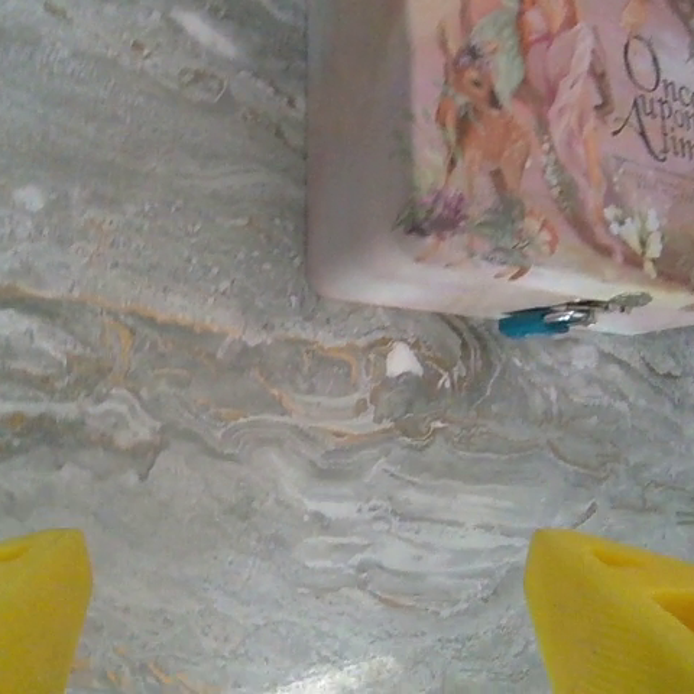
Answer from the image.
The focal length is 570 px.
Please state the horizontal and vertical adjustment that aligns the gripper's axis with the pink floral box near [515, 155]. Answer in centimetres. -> Move 7.8 centimetres right and 4.5 centimetres up.
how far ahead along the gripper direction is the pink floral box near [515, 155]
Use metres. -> Still 0.155 metres.
